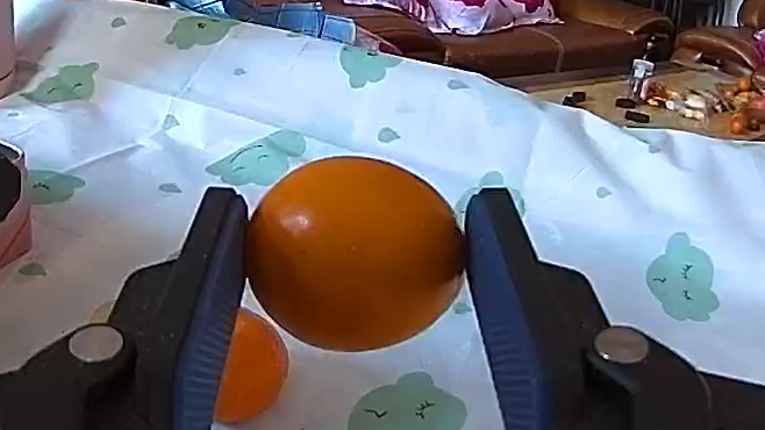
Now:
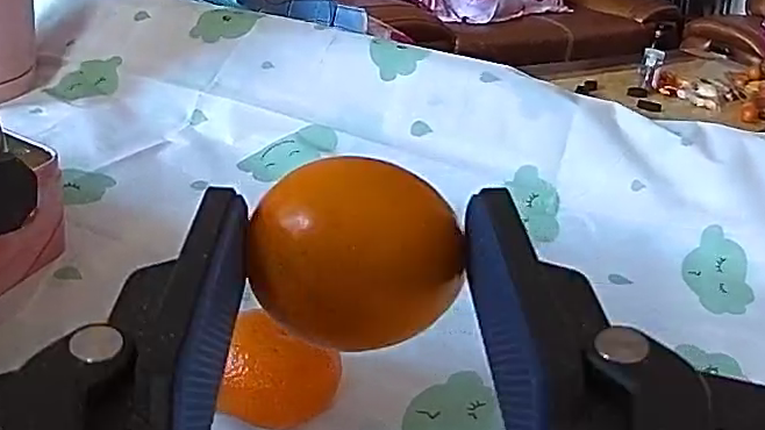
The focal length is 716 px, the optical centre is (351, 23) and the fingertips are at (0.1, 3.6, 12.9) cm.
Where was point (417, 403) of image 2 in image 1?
[366, 402]
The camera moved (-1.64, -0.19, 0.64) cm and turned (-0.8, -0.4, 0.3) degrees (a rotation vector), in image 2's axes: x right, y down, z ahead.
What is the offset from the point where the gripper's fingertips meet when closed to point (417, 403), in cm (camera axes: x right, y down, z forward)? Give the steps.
In image 1: (366, 402)
Lens distortion: too large to triangulate
Depth ~ 23.8 cm
Right of the camera ~ 2.5 cm
Down from the camera ~ 14.1 cm
Offset = (right, down, depth) - fingertips = (2.5, 14.1, 23.8) - (0.1, 3.6, 12.9) = (2.4, 10.5, 10.9) cm
Would the fingertips close on that exact spot? no
